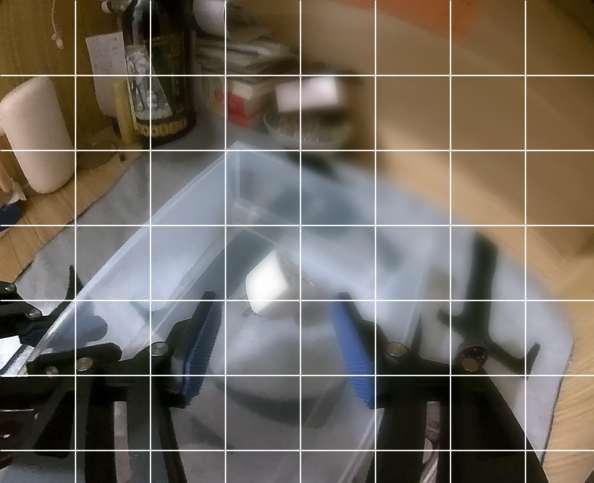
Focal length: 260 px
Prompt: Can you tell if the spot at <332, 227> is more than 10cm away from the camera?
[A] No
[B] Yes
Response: B

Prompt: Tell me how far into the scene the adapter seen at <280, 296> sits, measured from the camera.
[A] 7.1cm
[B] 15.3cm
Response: B

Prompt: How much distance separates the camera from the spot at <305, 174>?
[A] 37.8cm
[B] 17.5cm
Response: B

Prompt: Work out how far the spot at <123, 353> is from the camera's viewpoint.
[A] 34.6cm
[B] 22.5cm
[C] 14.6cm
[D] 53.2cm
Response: C

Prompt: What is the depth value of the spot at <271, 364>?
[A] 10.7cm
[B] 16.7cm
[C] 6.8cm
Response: B

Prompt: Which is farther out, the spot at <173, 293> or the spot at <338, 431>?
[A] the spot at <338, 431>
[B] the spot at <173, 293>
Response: B

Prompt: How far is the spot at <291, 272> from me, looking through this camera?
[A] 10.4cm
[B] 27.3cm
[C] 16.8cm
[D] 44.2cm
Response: C

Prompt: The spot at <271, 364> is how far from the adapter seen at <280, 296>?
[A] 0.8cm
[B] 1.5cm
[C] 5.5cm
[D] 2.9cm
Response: C

